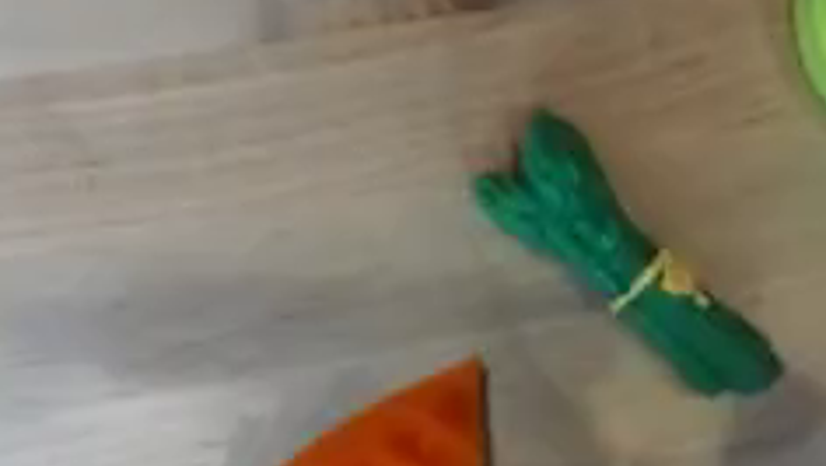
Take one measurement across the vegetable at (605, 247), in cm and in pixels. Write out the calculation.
Real size ≈ 10.1 cm
Edges: (511, 152), (753, 395)
Apparent size = √((753 − 511)² + (395 − 152)²) = 343 px
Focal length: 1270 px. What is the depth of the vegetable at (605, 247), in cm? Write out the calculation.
Depth = focal length × real size ÷ apparent size = 1270 × 10.1 ÷ 343 = 37.4 cm
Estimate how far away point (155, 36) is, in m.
0.375
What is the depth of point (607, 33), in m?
0.399
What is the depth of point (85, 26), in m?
0.372
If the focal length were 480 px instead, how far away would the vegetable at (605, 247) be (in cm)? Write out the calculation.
Depth = focal length × real size ÷ apparent size = 480 × 10.1 ÷ 343 = 14.1 cm
